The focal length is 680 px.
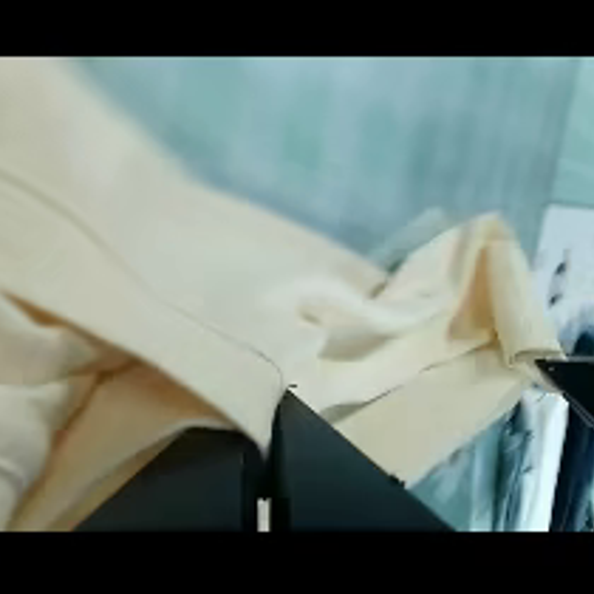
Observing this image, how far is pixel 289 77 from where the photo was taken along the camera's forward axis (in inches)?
13.12

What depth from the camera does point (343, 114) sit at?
37.9 cm

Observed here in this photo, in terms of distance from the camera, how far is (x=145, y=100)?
26.3 centimetres

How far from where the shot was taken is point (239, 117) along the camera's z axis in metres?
0.31

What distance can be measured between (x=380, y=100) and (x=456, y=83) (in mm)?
107

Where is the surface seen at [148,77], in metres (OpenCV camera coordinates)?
(-0.057, -0.085, 0.261)

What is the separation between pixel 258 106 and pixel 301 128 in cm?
3.6

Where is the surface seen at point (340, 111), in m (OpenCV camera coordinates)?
(0.024, -0.102, 0.376)

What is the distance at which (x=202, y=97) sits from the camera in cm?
28.8

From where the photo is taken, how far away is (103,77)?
244mm

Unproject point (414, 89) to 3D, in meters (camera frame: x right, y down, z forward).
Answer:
(0.075, -0.133, 0.439)

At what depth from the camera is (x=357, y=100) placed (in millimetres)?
388

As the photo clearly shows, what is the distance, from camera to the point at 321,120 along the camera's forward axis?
0.36 m

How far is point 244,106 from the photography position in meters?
0.31
